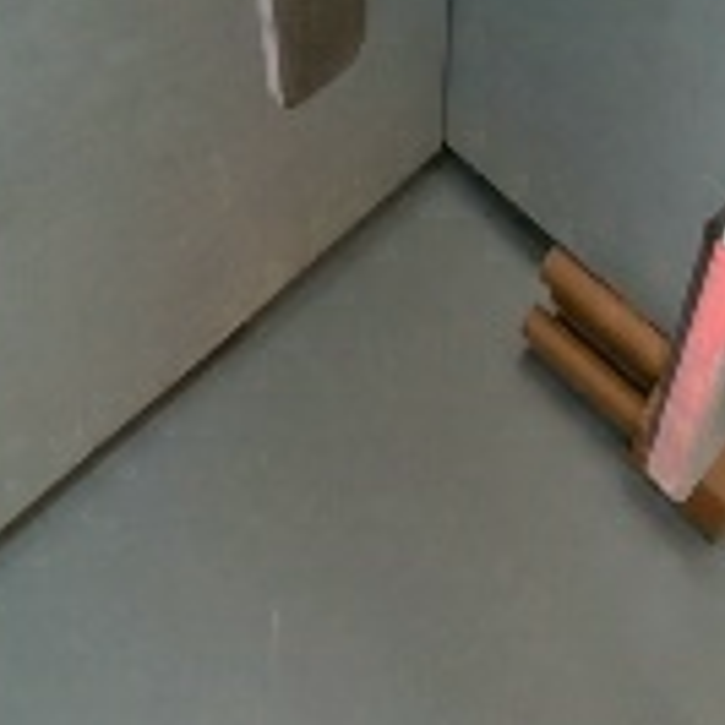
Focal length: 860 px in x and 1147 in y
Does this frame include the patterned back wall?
no
Locate a wall and estimate the distance from the camera (centimeters).
(580, 133), 37.1 cm
How far is pixel (253, 367) from pixel (438, 57)?
14.4 cm
distance from pixel (215, 645) to pixel (117, 635)?
3.6 cm
